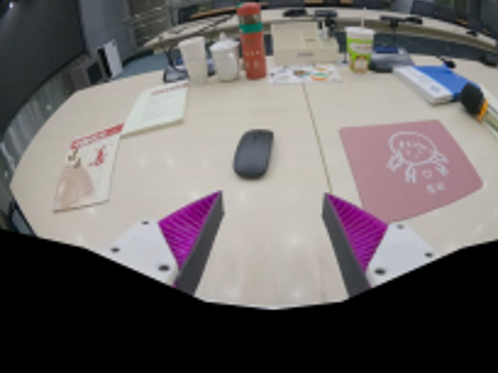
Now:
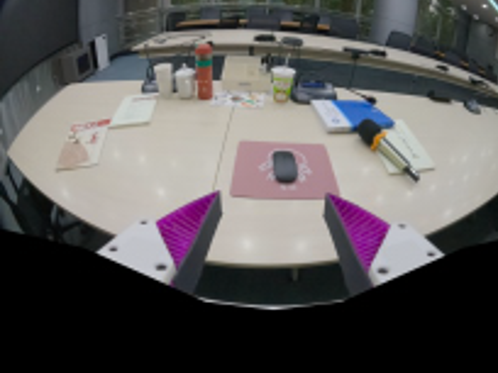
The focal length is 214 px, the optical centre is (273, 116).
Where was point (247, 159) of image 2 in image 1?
[366, 156]
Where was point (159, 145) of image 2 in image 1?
[208, 153]
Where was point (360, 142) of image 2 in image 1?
[464, 113]
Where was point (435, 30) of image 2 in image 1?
out of view
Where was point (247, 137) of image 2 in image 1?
[346, 122]
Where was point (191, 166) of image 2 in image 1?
[279, 186]
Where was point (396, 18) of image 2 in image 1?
out of view
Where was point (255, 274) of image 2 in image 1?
hidden
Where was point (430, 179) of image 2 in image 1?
out of view
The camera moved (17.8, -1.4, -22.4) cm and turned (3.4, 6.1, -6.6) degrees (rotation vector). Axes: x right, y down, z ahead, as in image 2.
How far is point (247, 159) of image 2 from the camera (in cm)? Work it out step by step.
In image 1: (366, 156)
Lens distortion: too large to triangulate
Estimated depth ≈ 56.3 cm
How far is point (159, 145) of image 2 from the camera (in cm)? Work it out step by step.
In image 1: (208, 153)
Lens distortion: too large to triangulate
Estimated depth ≈ 57.6 cm
